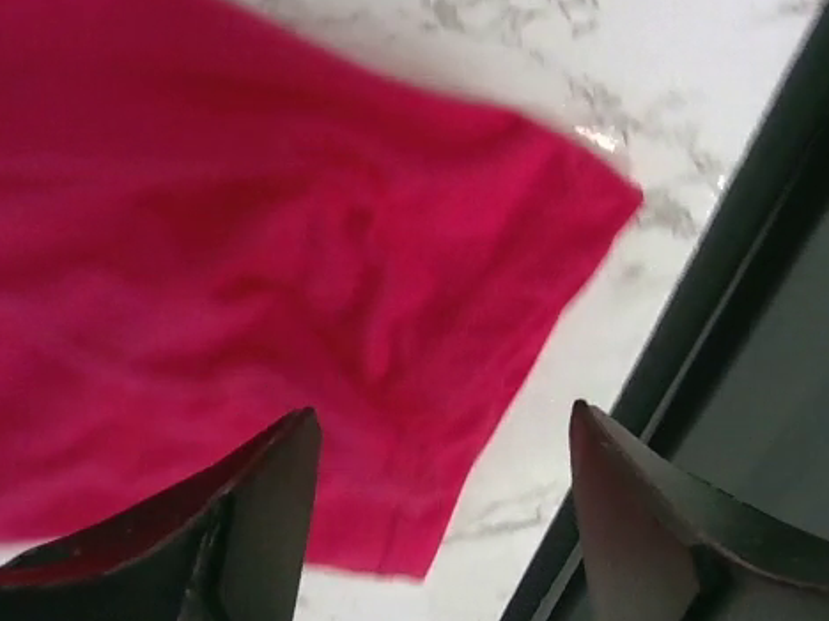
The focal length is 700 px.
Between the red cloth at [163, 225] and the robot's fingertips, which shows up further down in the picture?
The robot's fingertips
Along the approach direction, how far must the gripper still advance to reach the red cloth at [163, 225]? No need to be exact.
About 2 inches
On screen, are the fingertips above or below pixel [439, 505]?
Above
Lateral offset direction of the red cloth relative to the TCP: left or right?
Left
